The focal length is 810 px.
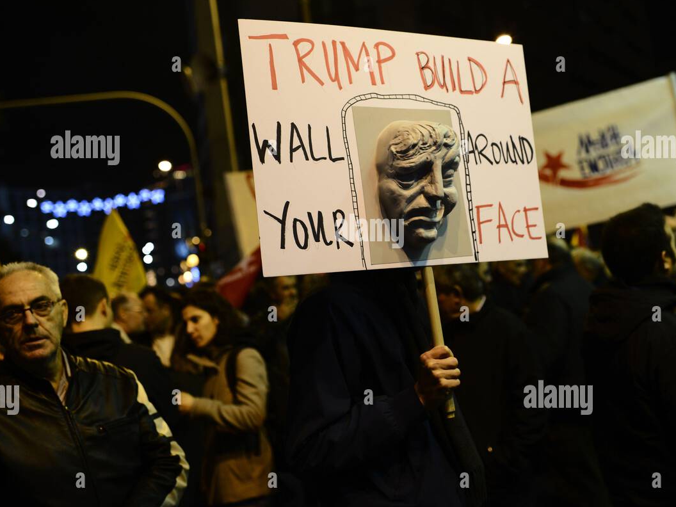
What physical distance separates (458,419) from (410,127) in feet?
3.61

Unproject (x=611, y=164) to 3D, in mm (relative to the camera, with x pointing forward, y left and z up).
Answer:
(7504, -2562, 837)

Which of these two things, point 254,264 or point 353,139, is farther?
point 254,264

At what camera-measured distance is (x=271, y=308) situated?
6.31m

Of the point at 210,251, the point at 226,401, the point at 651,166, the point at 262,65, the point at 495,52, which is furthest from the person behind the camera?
the point at 210,251

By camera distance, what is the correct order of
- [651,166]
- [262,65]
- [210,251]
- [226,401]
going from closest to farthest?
1. [262,65]
2. [226,401]
3. [651,166]
4. [210,251]

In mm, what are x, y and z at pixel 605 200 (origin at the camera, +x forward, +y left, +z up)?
(7519, -2507, 502)

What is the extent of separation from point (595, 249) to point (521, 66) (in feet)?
27.7

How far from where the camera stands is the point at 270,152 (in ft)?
9.25

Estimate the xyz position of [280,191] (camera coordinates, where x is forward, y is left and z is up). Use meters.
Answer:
(2.84, 0.20, 0.22)

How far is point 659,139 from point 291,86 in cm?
569

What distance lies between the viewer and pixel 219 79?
18.8 meters

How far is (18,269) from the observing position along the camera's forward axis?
338cm

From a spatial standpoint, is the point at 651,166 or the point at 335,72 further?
the point at 651,166

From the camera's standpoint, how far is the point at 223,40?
47660 millimetres

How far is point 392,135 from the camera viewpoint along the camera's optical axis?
2.98 meters

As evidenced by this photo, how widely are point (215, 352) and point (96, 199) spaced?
34290mm

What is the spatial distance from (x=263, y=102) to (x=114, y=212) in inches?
304

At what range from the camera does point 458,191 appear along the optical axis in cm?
320

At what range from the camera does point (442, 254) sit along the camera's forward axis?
3.07 metres

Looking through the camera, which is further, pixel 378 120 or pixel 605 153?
pixel 605 153

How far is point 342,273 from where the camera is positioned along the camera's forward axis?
9.97 ft

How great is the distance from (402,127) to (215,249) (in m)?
36.8
